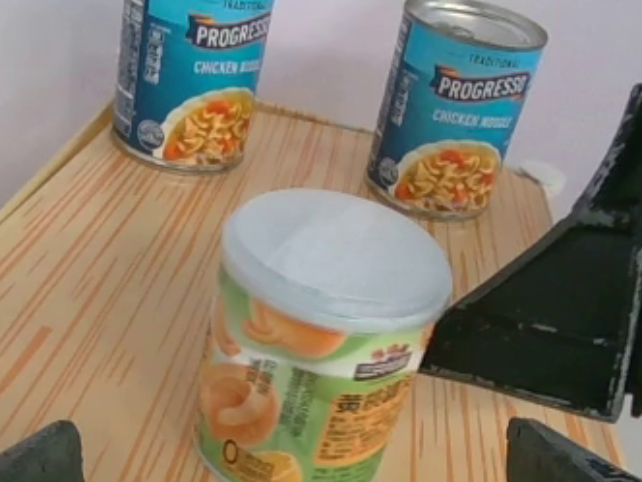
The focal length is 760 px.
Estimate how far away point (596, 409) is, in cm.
23.8
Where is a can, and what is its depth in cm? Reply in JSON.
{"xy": [196, 8], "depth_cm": 40.0}
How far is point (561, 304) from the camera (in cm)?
24.9
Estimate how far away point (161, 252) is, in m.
0.378
